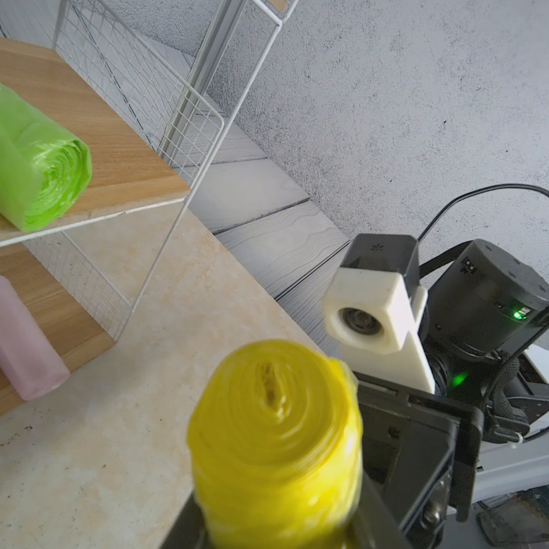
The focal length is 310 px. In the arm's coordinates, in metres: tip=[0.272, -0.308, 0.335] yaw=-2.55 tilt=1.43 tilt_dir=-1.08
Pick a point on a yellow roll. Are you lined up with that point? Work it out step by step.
Yellow roll: at (286, 422)
Where the gripper would land if lowered straight down: (275, 464)
Offset right in the picture ≈ -0.016 m (as if seen from straight overhead; perspective puts the point's pixel right of the landing spot)
Offset up in the picture ≈ -0.006 m (as if seen from straight overhead; perspective puts the point's pixel above the landing spot)
Picture right, in the arm's axes = (cos(yaw), sin(yaw)) = (cos(-2.55), sin(-2.55)) = (-0.830, -0.558)
Picture up, in the arm's axes = (-sin(yaw), cos(yaw)) = (0.558, -0.830)
Move = offset right × picture right + offset up × picture up = -0.016 × (-0.830, -0.558) + (-0.006) × (0.558, -0.830) = (0.010, 0.014) m
Target = tip + move = (0.272, -0.308) + (0.010, 0.014) = (0.282, -0.294) m
Distance to move = √(0.010² + 0.014²) = 0.017 m
Lined up (within 0.02 m)? 0.017 < 0.02, so yes
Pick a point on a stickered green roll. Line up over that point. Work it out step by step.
Stickered green roll: at (29, 160)
Where the gripper would land if lowered straight down: (275, 464)
Offset right in the picture ≈ -0.125 m
Offset up in the picture ≈ 0.103 m
Picture right, in the arm's axes = (cos(yaw), sin(yaw)) = (cos(-2.55), sin(-2.55)) = (-0.830, -0.558)
Picture up, in the arm's axes = (-sin(yaw), cos(yaw)) = (0.558, -0.830)
Move = offset right × picture right + offset up × picture up = -0.125 × (-0.830, -0.558) + 0.103 × (0.558, -0.830) = (0.161, -0.016) m
Target = tip + move = (0.272, -0.308) + (0.161, -0.016) = (0.433, -0.324) m
Distance to move = √(0.161² + (-0.016)²) = 0.162 m
Lined up before the move (within 0.02 m)? 0.162 ≥ 0.02, so no
